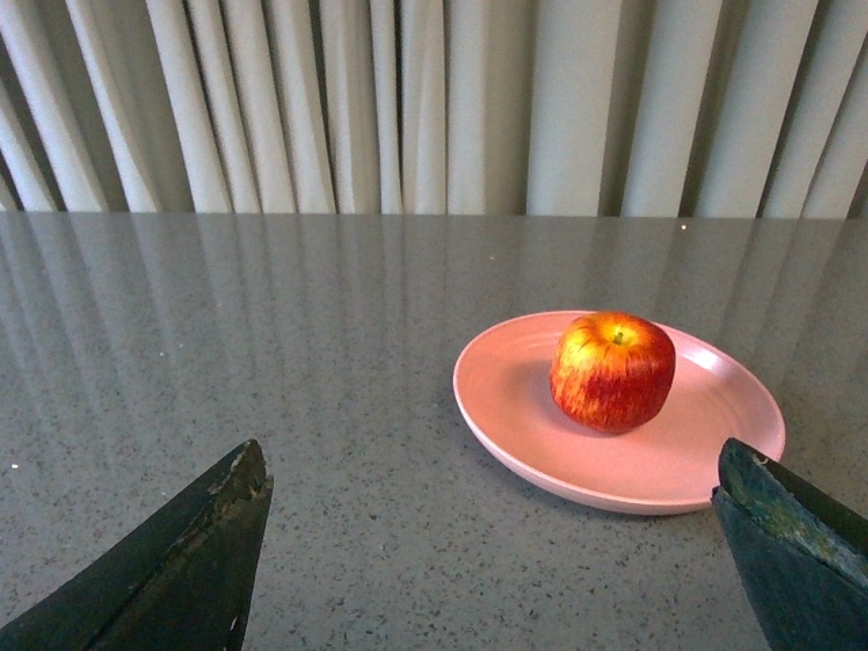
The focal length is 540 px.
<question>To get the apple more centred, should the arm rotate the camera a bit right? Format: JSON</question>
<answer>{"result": "yes"}</answer>
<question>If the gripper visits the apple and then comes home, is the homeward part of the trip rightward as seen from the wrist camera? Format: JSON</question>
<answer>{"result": "no"}</answer>
